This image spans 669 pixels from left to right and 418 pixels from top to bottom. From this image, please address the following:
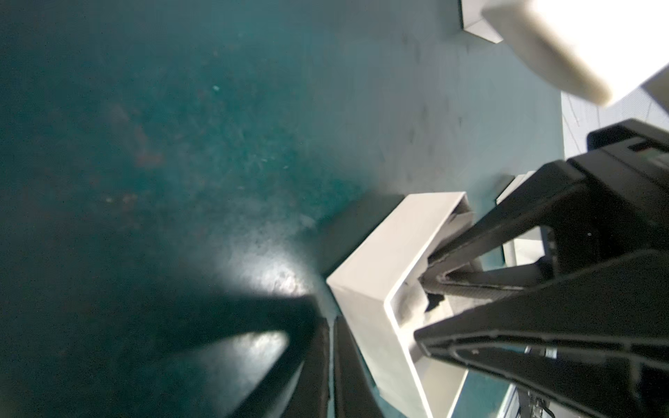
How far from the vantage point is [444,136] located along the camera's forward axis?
16.4 cm

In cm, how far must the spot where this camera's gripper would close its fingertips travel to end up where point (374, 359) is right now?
2.8

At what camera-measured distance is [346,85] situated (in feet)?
0.358

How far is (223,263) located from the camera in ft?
0.250

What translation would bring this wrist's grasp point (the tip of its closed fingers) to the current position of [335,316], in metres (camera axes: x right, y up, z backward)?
(0.002, 0.003, -0.009)

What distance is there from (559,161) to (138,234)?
18.2 cm

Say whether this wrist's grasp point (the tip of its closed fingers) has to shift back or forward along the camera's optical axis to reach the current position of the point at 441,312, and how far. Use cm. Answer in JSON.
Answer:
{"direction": "forward", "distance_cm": 6.0}

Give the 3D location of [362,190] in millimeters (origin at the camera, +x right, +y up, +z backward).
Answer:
(15, 5, -115)

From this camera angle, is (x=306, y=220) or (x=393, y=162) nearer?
(x=306, y=220)

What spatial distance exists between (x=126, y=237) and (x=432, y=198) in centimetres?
12.5

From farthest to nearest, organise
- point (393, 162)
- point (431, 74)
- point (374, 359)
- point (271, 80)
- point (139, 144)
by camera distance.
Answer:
point (431, 74) > point (393, 162) > point (374, 359) > point (271, 80) > point (139, 144)

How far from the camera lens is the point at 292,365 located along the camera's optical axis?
0.092m

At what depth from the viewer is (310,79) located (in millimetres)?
97

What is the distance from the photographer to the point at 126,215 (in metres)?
0.062

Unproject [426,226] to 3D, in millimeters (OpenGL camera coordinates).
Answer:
(44, -10, -107)

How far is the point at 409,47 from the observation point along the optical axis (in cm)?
14.0

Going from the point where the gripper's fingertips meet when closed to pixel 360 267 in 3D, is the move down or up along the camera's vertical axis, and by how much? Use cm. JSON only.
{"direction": "up", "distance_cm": 2.4}

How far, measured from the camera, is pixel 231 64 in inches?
3.07

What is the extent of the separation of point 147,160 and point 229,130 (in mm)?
24

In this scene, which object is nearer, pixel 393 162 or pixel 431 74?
pixel 393 162

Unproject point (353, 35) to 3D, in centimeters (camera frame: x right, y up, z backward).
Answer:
(1.1, 7.4, -11.2)

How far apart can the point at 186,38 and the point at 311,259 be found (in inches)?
3.20

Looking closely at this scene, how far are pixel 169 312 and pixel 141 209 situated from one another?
0.028 metres

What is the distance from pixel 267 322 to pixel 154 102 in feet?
0.246

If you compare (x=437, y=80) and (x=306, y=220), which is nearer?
(x=306, y=220)

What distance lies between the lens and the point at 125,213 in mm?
62

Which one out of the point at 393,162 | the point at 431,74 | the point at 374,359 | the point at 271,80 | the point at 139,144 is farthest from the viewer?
the point at 431,74
